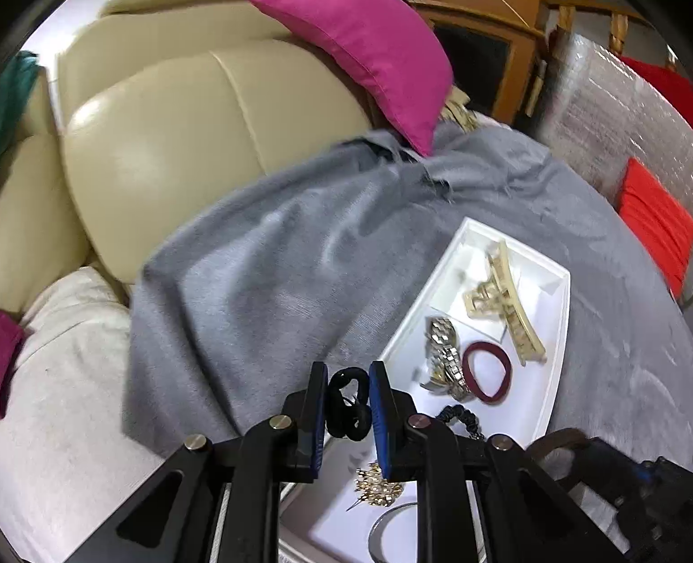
1. In this picture, how far from the camera is the metal watch at (446, 355)?
20.6 cm
2. Please report the distance between the lens and the dark scrunchie at (461, 417).
17.7 cm
3. In this picture, how far from the camera is the white tray at (555, 350)?
18.1 cm
